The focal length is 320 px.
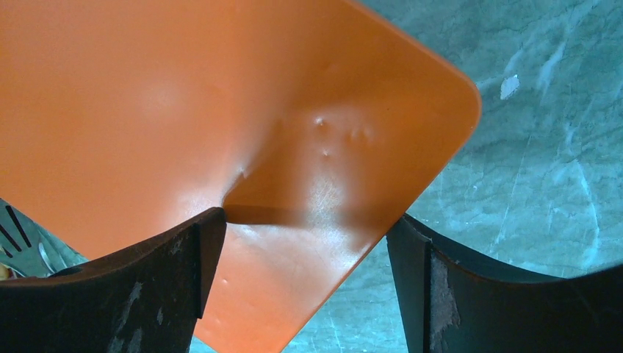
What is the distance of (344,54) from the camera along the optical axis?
10.9cm

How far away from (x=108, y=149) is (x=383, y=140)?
130 millimetres

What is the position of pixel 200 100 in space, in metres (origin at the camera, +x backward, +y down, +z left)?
(-0.129, -0.030, 0.047)

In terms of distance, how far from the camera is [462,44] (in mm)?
154

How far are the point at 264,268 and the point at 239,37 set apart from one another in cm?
10.3

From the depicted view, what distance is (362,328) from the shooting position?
24.1 cm

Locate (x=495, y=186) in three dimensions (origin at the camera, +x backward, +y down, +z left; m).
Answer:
(-0.174, 0.006, -0.098)

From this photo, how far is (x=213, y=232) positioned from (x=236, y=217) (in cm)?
1.6

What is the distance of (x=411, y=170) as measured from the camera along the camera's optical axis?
0.384 feet

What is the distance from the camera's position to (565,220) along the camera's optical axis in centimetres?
17.0

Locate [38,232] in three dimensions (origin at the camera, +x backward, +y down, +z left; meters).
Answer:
(-0.320, 0.058, 0.283)

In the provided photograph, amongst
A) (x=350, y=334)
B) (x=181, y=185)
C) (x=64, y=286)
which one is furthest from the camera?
(x=350, y=334)

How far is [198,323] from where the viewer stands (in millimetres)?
184

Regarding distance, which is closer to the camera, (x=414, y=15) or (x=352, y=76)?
(x=352, y=76)

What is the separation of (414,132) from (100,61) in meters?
0.133

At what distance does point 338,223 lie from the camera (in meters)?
0.133

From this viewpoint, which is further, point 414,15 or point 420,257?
point 414,15

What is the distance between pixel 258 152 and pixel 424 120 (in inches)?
2.54

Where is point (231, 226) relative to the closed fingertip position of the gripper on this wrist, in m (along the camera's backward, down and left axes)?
(0.000, 0.006, 0.034)

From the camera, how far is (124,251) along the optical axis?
9.2 cm

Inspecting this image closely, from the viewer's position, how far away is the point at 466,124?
0.355 ft

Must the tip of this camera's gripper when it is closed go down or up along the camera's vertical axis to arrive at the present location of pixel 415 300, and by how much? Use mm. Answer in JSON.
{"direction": "down", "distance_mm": 22}

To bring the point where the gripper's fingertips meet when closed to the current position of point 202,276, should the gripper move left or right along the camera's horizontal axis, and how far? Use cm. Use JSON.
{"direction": "left", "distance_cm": 3.8}

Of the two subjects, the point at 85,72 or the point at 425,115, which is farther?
the point at 85,72

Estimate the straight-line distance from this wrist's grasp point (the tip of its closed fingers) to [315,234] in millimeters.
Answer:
14

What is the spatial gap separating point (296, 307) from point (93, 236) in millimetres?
122

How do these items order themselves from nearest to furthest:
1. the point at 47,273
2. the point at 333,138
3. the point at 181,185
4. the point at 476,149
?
the point at 333,138
the point at 181,185
the point at 476,149
the point at 47,273
